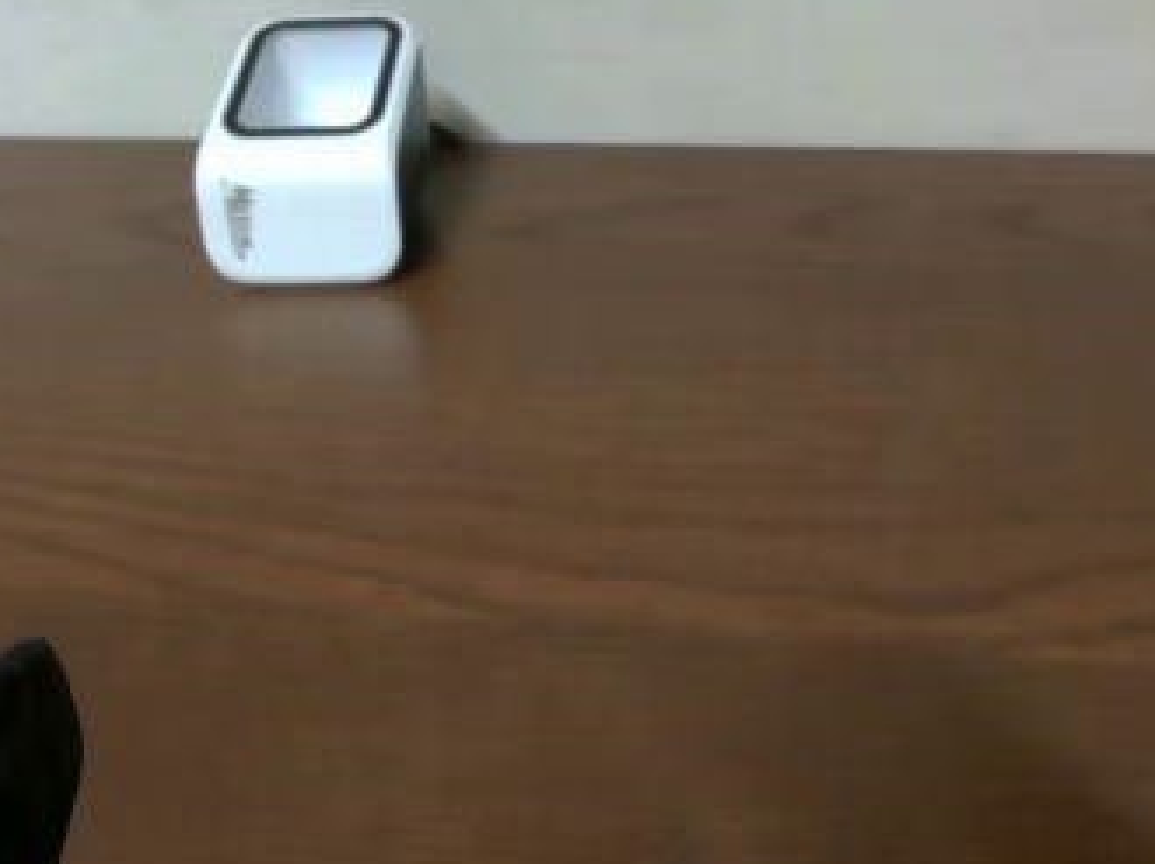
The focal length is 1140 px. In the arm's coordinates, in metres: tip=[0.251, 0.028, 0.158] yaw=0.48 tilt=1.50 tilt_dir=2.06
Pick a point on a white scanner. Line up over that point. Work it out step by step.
White scanner: at (316, 141)
Spot straight below the gripper: below the picture
Error right in the picture ≈ -0.133 m
Error up in the picture ≈ 0.383 m
Picture right, in the arm's axes = (cos(yaw), sin(yaw)) = (cos(0.48), sin(0.48)) = (0.887, 0.462)
Picture up, in the arm's axes = (-sin(yaw), cos(yaw)) = (-0.462, 0.887)
Move = error right · picture right + error up · picture up = -0.133 · (0.887, 0.462) + 0.383 · (-0.462, 0.887) = (-0.295, 0.278) m
Target = tip + move = (0.251, 0.028) + (-0.295, 0.278) = (-0.044, 0.306) m
Distance to move = √((-0.295)² + 0.278²) = 0.405 m
Lined up to begin with (within 0.02 m)? 0.405 ≥ 0.02, so no
